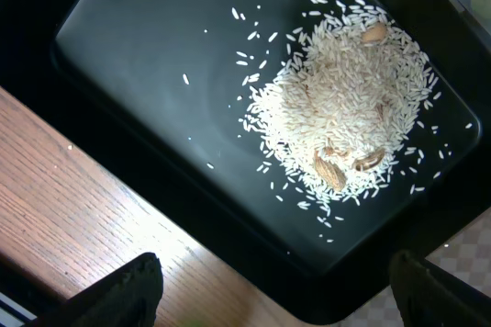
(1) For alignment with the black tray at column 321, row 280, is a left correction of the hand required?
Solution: no
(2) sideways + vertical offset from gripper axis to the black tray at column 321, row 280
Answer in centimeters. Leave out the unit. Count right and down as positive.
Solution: 3.8, 11.3
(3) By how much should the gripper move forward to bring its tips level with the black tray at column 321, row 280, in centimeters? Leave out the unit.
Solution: 9.7
